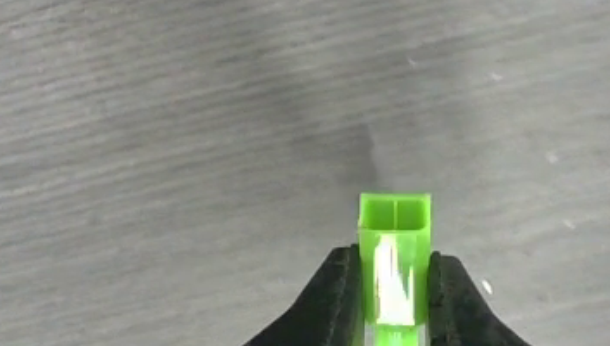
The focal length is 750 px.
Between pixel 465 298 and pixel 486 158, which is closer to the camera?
pixel 465 298

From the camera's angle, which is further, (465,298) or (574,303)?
(574,303)

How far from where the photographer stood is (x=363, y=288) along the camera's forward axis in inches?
5.32

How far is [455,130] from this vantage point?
0.156m

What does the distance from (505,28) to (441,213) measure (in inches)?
1.74

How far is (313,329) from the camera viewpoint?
3.92 inches

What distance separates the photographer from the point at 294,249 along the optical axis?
0.562ft

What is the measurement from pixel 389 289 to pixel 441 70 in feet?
0.151

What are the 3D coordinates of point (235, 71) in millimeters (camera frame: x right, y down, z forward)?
(-13, -20, 151)

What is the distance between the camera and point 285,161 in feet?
0.526

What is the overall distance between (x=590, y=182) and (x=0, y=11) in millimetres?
125

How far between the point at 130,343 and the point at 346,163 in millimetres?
70

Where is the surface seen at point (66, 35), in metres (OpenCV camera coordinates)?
(-0.044, -0.026, 0.148)

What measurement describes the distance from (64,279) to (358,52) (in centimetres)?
8.4

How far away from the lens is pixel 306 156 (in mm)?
160

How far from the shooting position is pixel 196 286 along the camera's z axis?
0.578 ft

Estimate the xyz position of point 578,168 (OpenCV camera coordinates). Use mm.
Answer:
(61, -1, 160)

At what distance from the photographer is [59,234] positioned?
0.557ft

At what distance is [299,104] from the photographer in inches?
6.07

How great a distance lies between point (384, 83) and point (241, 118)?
3.0 centimetres
